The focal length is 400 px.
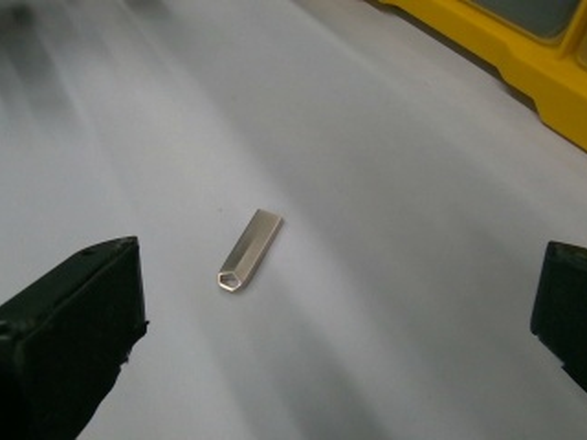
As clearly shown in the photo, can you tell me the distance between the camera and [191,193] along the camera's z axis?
0.194 metres

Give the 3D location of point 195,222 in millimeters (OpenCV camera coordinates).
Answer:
(-45, 1, 184)

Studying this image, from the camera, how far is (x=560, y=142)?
0.183m

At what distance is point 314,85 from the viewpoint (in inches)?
8.79

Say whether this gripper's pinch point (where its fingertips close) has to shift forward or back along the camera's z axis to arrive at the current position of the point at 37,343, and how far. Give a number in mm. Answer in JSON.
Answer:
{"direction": "back", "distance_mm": 56}

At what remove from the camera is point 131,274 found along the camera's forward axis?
0.081 metres

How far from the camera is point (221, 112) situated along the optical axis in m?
0.221

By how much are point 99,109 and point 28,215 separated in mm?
76

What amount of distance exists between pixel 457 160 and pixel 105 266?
0.160 meters

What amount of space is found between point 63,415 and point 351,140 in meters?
0.166

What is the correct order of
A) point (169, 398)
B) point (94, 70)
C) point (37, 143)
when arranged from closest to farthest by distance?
point (169, 398)
point (37, 143)
point (94, 70)

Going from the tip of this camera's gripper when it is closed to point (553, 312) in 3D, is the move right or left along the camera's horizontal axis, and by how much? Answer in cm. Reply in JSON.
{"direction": "right", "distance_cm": 4.5}

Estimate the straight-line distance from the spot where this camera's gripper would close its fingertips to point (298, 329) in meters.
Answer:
0.054

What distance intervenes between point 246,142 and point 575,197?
15.2 cm

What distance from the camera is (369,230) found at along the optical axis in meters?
0.171

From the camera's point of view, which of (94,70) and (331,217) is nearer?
(331,217)

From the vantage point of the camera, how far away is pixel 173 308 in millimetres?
163

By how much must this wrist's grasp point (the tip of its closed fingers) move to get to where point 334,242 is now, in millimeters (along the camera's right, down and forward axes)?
(8, 3, 57)

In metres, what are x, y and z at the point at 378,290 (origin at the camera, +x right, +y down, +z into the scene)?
(0.033, 0.028, 0.156)

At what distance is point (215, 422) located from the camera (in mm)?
138

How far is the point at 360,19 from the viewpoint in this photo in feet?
0.821

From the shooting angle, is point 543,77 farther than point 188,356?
Yes

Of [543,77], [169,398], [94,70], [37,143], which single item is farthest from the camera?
[94,70]

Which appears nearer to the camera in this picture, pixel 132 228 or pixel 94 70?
pixel 132 228

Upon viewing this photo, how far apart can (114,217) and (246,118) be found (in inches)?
3.33

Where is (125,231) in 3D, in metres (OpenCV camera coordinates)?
(-0.078, 0.006, 0.187)

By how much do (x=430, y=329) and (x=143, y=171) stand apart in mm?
155
